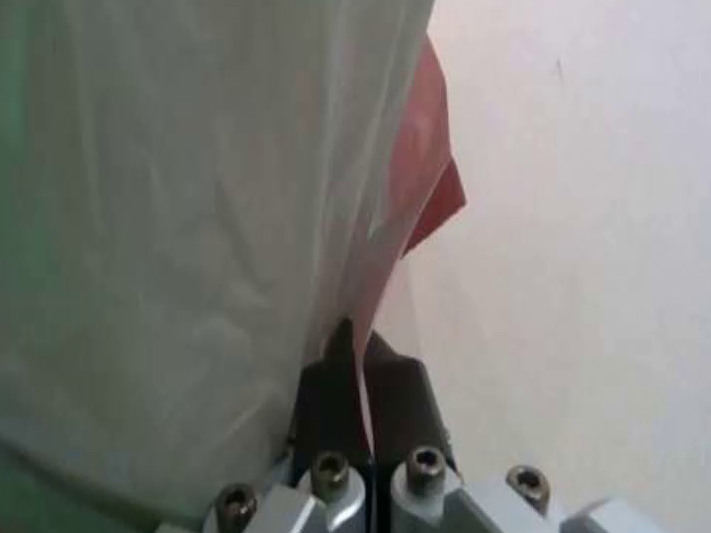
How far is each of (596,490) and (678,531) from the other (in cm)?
9.0

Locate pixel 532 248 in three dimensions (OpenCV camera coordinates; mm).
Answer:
(208, -15, 586)

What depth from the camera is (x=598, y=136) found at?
55.9 cm

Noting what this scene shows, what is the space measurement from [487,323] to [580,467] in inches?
6.69

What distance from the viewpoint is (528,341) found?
595mm

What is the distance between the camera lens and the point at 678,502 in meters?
0.564

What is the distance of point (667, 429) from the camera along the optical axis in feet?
1.843

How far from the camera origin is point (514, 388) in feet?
1.983

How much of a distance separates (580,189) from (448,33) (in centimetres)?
20.5

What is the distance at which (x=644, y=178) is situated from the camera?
55.0 cm

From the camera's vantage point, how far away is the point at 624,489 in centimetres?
57.9

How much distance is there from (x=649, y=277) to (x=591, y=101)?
160mm

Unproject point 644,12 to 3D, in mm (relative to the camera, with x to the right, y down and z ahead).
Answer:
(304, -201, 540)

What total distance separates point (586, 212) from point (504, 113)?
126 mm

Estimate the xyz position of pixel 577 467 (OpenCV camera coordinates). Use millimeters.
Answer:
(268, 183, 591)

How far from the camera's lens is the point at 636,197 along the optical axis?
55.3 cm

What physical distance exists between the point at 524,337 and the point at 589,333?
71 mm

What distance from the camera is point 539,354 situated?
59.3 centimetres
